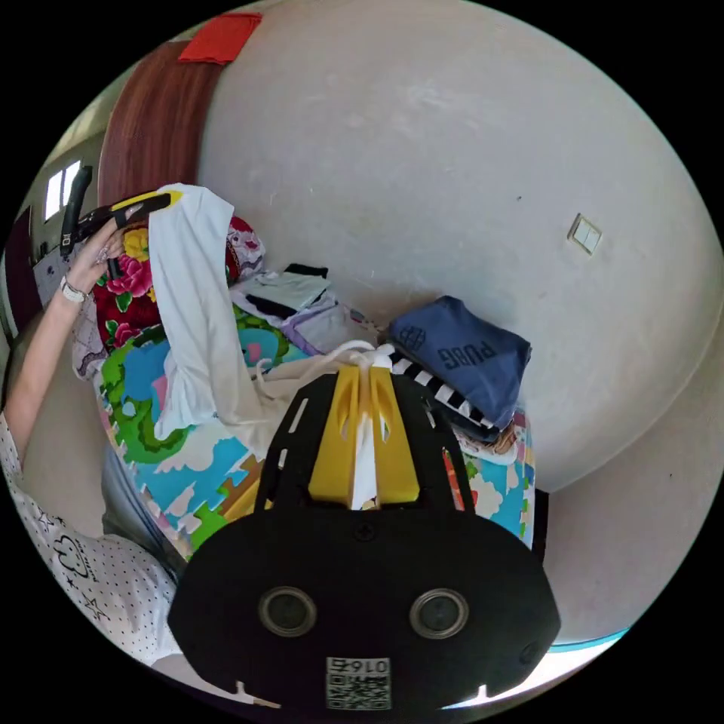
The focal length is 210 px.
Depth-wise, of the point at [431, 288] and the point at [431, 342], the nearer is the point at [431, 342].
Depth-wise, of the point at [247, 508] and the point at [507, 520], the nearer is the point at [247, 508].
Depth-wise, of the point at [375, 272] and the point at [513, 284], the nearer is the point at [513, 284].
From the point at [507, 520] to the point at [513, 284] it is 75.4 cm.
